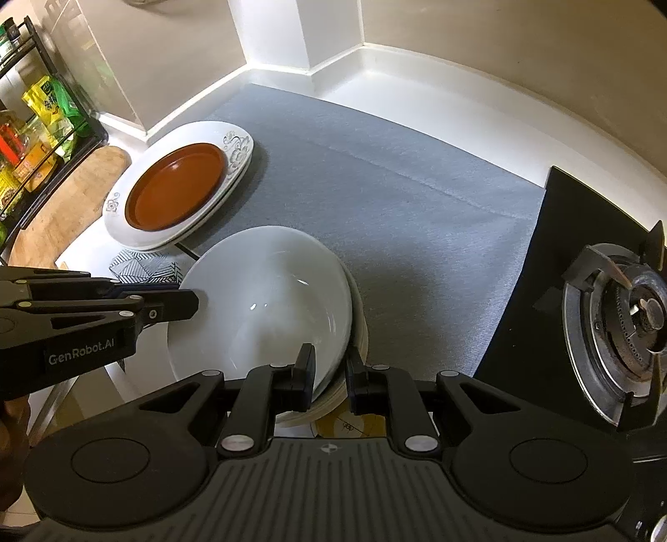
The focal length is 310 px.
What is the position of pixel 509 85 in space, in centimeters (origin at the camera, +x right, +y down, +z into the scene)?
(25.6, -28.5, 33.7)

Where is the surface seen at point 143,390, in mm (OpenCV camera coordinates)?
(-177, 102, 237)

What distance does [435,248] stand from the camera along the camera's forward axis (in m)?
0.282

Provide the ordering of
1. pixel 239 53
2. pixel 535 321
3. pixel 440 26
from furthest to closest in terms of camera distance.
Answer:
1. pixel 239 53
2. pixel 440 26
3. pixel 535 321

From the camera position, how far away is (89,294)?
0.466 feet

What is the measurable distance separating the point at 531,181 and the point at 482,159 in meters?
0.066

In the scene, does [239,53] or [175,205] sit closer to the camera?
[175,205]

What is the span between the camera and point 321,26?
0.349m

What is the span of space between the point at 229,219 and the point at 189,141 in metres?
0.160

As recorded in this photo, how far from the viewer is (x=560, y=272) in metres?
0.254

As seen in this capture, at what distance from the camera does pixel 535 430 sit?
0.177 feet

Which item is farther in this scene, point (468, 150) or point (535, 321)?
point (468, 150)

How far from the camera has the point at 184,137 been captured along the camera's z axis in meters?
0.377

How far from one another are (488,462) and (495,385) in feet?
0.680

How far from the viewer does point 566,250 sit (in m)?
0.263

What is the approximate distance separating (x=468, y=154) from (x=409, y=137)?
0.252 feet

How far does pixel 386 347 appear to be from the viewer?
247 mm

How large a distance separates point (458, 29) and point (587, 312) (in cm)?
41.2

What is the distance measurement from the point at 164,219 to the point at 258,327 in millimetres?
239

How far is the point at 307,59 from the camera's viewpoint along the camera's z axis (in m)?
0.378

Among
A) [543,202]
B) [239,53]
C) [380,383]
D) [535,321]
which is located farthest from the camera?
[239,53]

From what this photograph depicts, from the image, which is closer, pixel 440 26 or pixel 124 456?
pixel 124 456

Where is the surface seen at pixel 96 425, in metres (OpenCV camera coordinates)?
(-0.055, 0.033, 0.051)
